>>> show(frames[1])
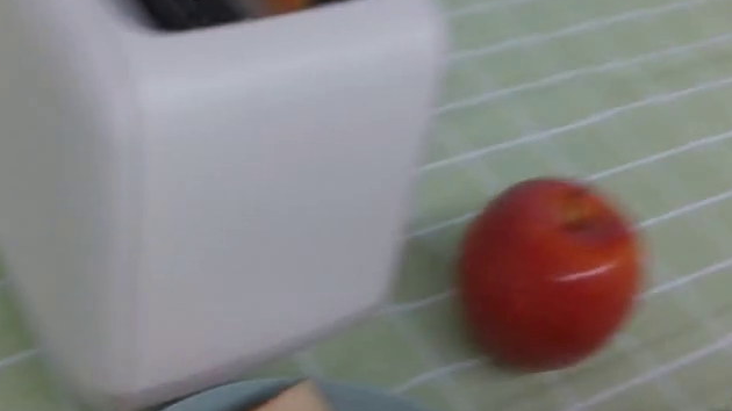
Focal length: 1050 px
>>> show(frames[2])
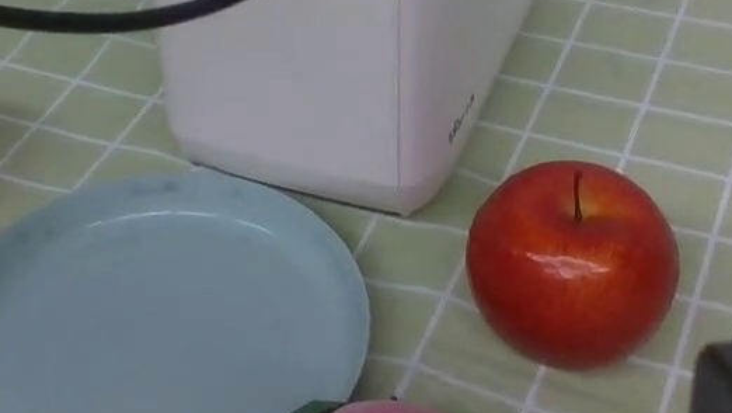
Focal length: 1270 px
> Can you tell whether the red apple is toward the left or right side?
right
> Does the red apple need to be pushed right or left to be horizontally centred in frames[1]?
left
